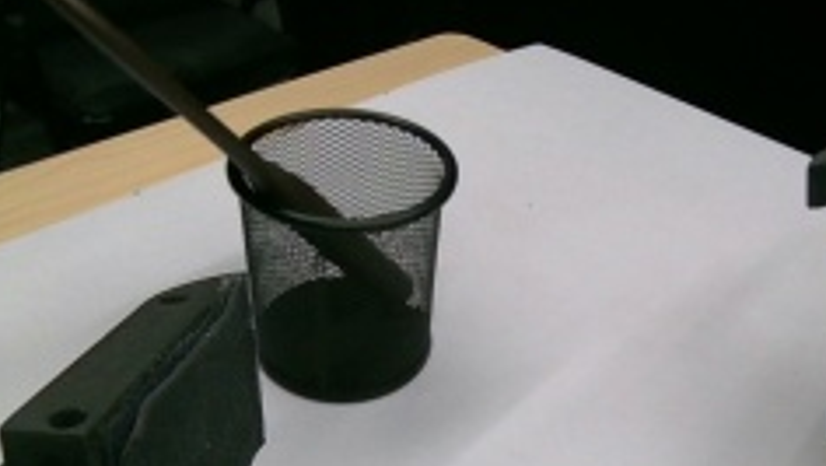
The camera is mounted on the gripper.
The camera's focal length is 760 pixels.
Prompt: Find the true width of the cup. (in cm) Number only.
Response: 7.5

Prompt: Work out how long the cup is. (in cm) Number only.
Response: 12.7

Prompt: How far into the scene is the cup, counting from the camera? (in cm) Number only.
Response: 28.5

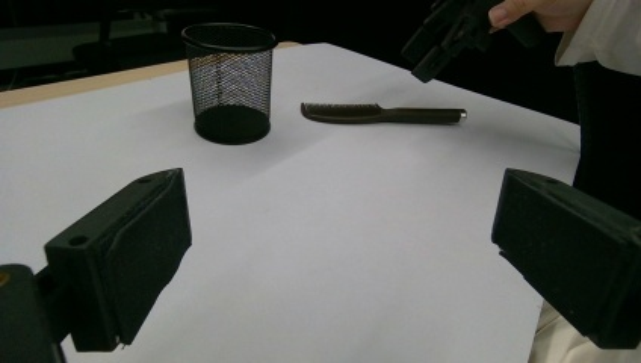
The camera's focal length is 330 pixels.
Prompt: How far into the scene is the cup, counting from the camera? (in cm) Number only.
Response: 30.8

